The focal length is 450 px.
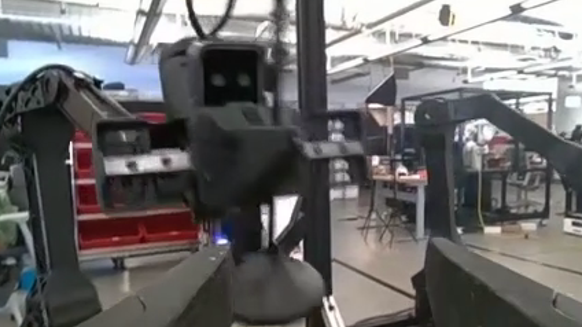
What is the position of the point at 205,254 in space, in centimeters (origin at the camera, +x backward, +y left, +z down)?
(-9.5, 1.8, 2.0)

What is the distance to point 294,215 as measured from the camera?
0.67 metres

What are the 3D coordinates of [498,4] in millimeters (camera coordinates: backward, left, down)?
(-4795, -2224, -1693)

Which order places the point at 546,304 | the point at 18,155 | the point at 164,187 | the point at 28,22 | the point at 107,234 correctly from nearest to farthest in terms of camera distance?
the point at 546,304
the point at 164,187
the point at 18,155
the point at 107,234
the point at 28,22

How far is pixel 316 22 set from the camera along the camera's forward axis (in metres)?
0.66

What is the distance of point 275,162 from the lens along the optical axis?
0.24 meters

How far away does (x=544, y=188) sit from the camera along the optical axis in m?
5.29

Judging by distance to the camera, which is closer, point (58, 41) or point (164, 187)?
point (164, 187)

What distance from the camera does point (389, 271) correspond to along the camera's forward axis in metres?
3.70

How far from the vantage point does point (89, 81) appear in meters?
0.51

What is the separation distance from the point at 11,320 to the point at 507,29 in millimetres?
5411

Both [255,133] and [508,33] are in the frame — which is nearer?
[255,133]

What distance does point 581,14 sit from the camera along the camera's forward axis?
15.786 ft

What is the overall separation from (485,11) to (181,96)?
17.283ft

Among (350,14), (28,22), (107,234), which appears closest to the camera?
(107,234)

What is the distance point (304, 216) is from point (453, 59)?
16.789 feet

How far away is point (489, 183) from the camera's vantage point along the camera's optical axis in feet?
17.11

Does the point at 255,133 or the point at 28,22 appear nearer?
the point at 255,133

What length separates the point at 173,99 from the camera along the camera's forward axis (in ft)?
1.17

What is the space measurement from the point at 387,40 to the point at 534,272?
295.7 centimetres

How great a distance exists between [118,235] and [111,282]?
0.44m

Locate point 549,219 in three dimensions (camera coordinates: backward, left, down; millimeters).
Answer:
(-5241, -3093, 666)

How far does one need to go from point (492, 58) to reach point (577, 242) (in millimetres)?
2233
